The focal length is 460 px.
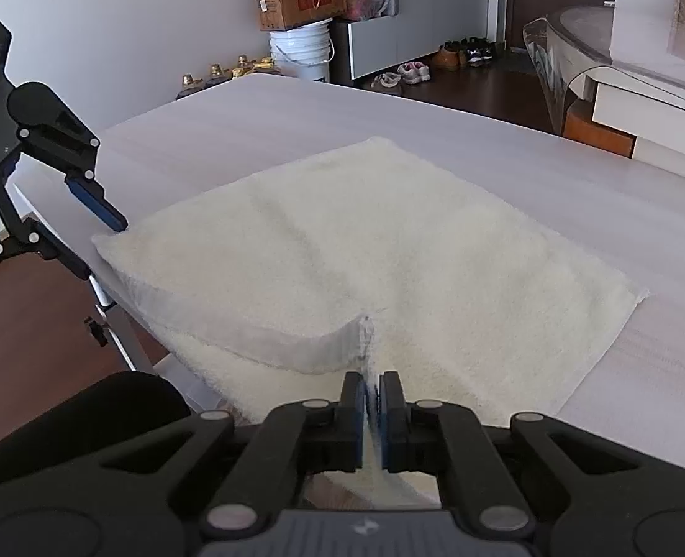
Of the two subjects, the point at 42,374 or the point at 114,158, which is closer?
the point at 114,158

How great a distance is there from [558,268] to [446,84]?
2.582m

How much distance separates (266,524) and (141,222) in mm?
323

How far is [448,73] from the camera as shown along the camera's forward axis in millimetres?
2682

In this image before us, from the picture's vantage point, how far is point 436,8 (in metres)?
2.506

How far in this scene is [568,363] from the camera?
0.666ft

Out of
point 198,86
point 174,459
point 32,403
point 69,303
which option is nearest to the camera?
point 174,459

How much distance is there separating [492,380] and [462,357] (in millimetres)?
19

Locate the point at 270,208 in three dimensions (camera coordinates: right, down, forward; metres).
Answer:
(-0.052, -0.051, 0.331)

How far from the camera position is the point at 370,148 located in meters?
0.403

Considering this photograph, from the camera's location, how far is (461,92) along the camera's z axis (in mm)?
2399

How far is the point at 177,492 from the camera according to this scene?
6.3cm

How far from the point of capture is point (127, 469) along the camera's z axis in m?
0.071

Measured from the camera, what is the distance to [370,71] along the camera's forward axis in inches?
92.18

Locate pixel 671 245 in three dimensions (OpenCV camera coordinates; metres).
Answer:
(0.232, -0.023, 0.267)

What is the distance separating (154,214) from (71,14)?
5.516 ft

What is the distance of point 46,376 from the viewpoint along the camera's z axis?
1.095 meters

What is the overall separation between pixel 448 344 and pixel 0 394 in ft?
4.521

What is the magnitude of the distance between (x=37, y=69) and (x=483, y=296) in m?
1.870

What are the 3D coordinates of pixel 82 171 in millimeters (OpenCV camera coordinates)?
(-195, -79, 300)

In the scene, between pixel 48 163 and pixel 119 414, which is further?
pixel 119 414

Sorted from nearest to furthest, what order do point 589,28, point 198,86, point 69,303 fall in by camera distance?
point 589,28, point 69,303, point 198,86

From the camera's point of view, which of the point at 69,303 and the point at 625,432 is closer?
the point at 625,432
